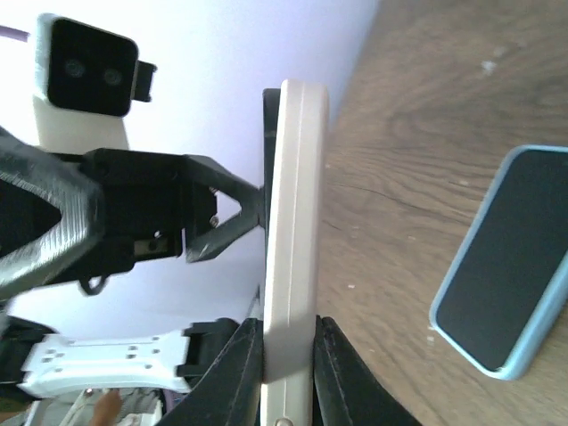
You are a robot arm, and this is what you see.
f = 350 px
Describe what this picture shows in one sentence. A black gripper holds a long, pale object above a wood-grain surface, with a dark, flat item with a light blue edge to the right and parts of a robot arm to the left.
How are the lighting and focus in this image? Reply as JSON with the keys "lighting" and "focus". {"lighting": "bright enough to see clearly", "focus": "slightly soft"}
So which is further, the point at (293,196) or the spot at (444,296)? The spot at (444,296)
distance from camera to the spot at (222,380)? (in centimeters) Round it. About 6 centimetres
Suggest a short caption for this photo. Robot gripper holding a pale object
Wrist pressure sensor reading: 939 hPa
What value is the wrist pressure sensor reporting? The wrist pressure sensor reads 939 hPa.
